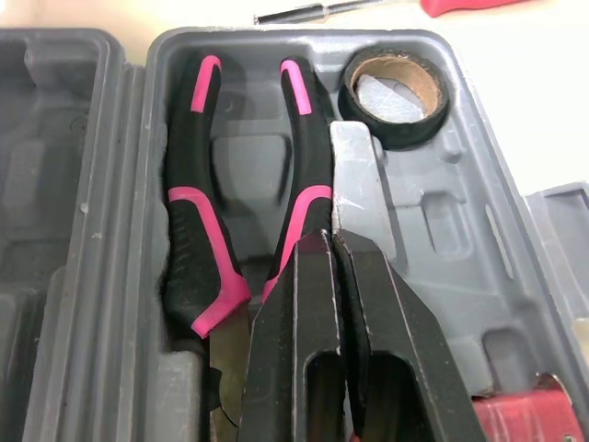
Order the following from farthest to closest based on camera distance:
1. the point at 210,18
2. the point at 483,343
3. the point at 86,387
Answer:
the point at 210,18 > the point at 483,343 > the point at 86,387

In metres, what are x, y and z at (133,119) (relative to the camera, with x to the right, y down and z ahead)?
(-0.049, -0.031, 0.110)

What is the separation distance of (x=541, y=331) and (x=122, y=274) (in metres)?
0.11

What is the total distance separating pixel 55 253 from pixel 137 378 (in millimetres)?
46

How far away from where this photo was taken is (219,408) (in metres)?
0.09

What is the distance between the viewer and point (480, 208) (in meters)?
0.12

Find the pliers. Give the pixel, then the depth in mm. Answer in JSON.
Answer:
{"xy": [198, 212], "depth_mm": 102}

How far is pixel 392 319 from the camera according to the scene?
6.0cm

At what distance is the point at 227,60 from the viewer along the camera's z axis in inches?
5.16

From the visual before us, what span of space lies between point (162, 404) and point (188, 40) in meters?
0.11

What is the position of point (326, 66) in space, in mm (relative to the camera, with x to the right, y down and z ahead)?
(12, -57, 134)

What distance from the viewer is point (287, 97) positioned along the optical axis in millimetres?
124

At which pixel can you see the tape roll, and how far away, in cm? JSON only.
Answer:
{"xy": [398, 133], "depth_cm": 12.3}

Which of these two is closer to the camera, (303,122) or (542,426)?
(542,426)

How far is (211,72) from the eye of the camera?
0.12m

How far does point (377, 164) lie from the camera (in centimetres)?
11.8

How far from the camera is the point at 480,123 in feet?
0.40

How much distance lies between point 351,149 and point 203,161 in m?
0.05

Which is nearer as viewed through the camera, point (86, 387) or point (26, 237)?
point (86, 387)
